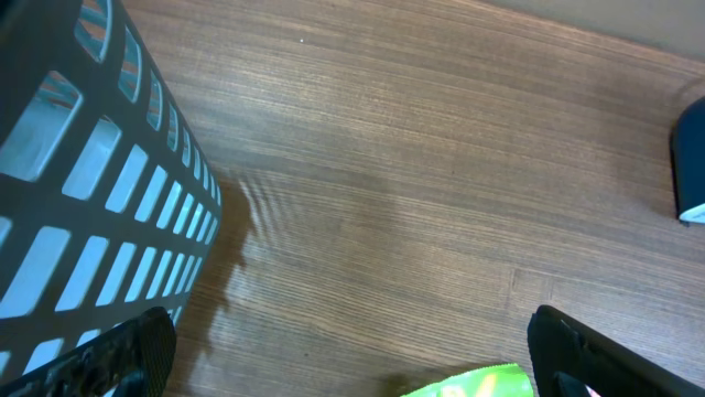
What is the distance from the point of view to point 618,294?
32.6 centimetres

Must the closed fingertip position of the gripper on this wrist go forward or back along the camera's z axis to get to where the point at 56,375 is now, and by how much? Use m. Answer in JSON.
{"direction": "back", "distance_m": 0.034}

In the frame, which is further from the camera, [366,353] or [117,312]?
[366,353]

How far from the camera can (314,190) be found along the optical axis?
336 mm

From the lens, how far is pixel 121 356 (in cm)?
7.5

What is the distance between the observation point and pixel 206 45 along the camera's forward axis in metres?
0.369

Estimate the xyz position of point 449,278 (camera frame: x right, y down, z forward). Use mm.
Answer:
(87, 71, 322)

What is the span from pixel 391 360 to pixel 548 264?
169 mm

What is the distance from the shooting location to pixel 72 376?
6.3 cm

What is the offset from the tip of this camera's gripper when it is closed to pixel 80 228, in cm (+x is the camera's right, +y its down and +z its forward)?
(-9.4, -2.4, 2.8)

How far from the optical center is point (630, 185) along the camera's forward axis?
35.5cm

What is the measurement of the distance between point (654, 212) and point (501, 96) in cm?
18.8

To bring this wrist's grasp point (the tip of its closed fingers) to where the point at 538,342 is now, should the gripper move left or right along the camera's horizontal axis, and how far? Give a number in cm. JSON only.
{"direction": "right", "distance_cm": 4.8}

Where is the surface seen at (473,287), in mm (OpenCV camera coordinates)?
(108, 79, 321)

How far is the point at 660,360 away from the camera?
0.314 metres

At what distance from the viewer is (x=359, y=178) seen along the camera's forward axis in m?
0.341

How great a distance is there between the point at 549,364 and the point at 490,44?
382 millimetres

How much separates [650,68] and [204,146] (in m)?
0.483

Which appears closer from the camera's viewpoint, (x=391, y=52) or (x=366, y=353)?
(x=366, y=353)

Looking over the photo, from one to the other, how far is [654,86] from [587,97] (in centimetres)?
8.1

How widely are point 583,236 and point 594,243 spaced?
12 millimetres

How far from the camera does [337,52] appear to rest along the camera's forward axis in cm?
37.5

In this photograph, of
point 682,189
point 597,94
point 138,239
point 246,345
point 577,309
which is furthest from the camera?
point 597,94

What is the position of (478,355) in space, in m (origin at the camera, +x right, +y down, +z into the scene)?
(0.108, 0.134, 0.307)

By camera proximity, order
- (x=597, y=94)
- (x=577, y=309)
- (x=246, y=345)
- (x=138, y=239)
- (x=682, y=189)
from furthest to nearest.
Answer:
(x=597, y=94), (x=682, y=189), (x=577, y=309), (x=246, y=345), (x=138, y=239)

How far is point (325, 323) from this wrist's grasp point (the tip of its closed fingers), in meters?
0.225

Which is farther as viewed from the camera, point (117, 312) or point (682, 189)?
point (682, 189)
